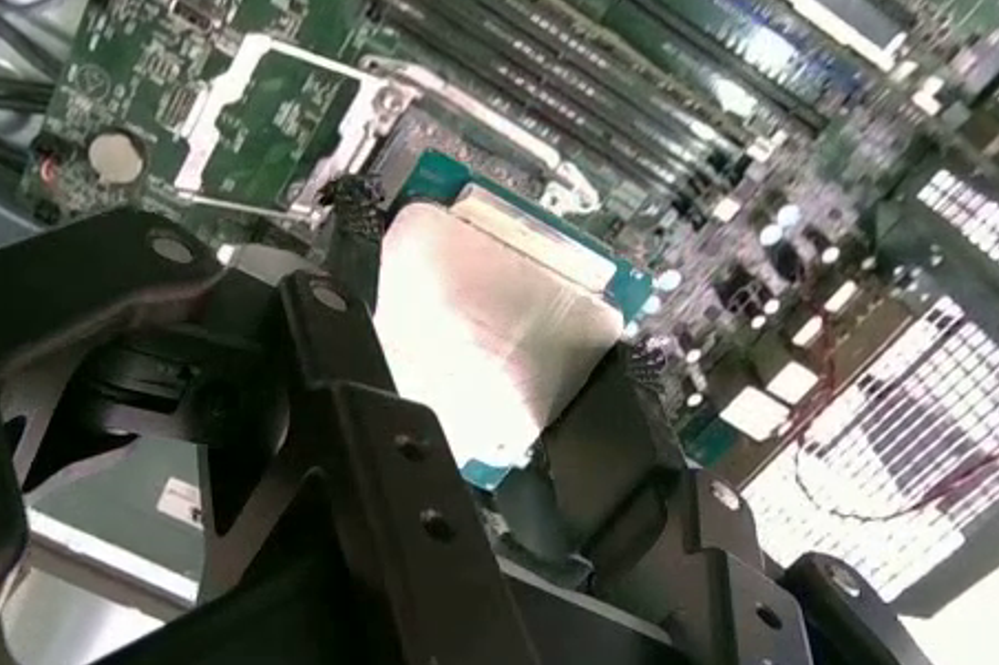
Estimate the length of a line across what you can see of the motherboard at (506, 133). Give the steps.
Actual size ≈ 30.8 cm
Edges: (43, 133), (955, 133)
Apparent size = 955 − 43 = 912 px
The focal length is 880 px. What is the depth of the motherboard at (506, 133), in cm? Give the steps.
Distance = focal length × actual size ÷ apparent size = 880 × 30.8 ÷ 912 = 29.7 cm
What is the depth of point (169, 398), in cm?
10.3
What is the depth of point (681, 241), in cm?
34.2
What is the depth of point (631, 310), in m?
0.145
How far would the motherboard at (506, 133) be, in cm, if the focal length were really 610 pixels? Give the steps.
Distance = focal length × actual size ÷ apparent size = 610 × 30.8 ÷ 912 = 20.6 cm
